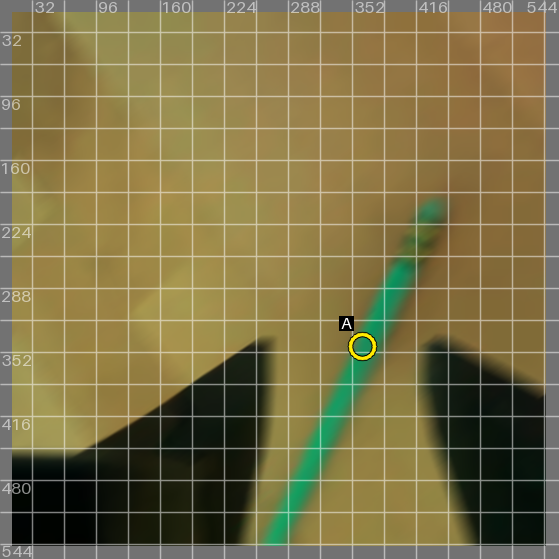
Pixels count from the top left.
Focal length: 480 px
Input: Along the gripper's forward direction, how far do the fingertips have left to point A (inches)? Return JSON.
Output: {"result_in": 1.5}
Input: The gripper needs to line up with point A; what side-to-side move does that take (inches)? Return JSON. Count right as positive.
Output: {"right_in": 0.4}
